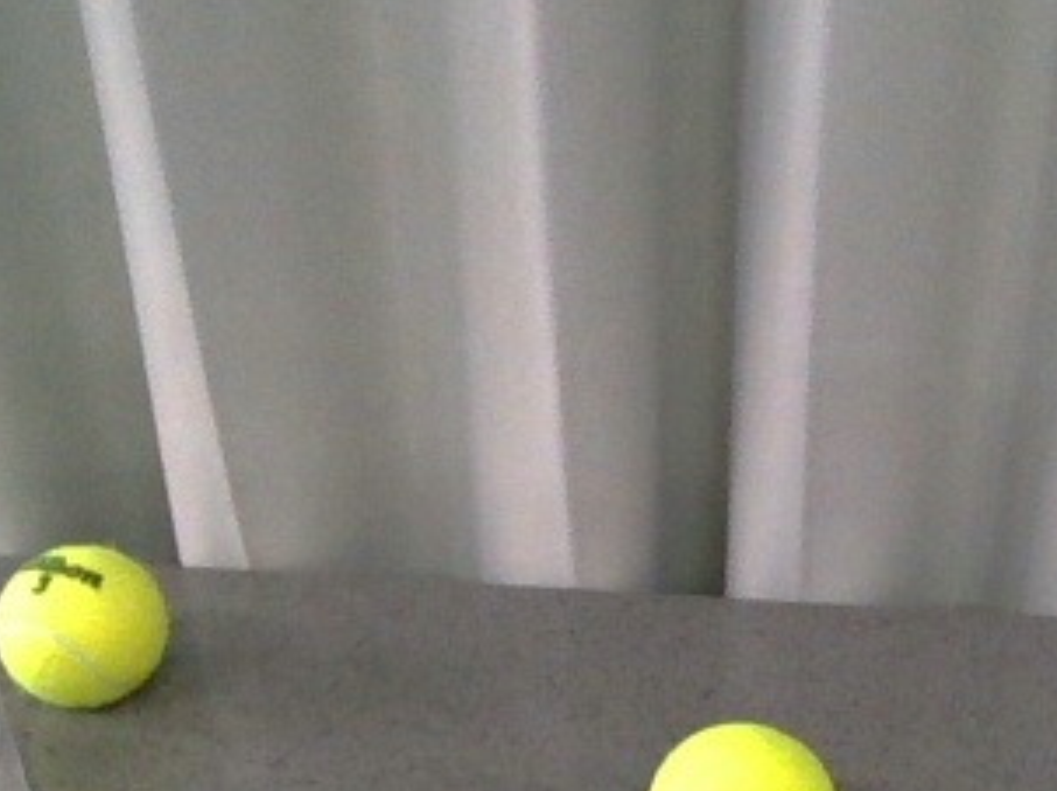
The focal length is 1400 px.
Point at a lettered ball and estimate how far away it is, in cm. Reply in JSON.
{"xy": [78, 624], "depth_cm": 57.0}
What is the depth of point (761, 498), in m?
0.669
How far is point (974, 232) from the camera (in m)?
0.610
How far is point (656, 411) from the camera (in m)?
0.666
